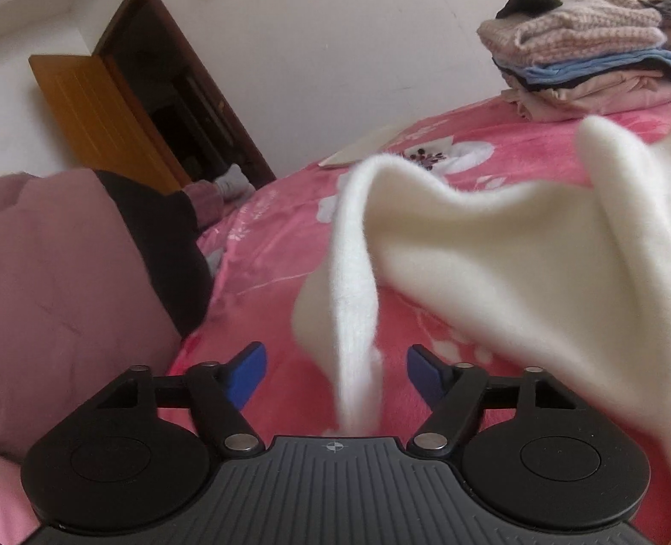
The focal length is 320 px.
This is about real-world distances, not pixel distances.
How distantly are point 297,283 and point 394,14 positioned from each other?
129.4cm

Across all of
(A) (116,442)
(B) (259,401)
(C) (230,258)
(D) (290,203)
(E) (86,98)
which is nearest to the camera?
(A) (116,442)

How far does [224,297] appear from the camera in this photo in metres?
0.34

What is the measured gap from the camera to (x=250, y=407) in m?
0.20

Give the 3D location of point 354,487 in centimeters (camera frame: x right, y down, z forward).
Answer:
(0.3, 4.0, 5.0)

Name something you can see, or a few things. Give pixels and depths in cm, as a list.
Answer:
- pink floral bedspread (271, 249): 39.0 cm
- open wooden door (100, 121): 132.5 cm

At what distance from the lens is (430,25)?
0.97 meters

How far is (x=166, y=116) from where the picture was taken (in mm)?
1898

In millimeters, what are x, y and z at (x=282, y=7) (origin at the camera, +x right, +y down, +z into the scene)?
(-235, -1192, 1066)

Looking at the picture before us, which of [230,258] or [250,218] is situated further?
[250,218]

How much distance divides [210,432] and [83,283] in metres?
0.28

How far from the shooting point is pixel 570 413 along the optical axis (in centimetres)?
6.1

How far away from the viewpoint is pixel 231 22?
1158 mm

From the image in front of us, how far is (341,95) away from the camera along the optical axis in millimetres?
1288

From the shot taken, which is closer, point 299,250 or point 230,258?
point 299,250

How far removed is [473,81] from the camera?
1.07m

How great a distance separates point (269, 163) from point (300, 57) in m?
0.59

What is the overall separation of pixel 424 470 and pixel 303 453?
2.5 centimetres
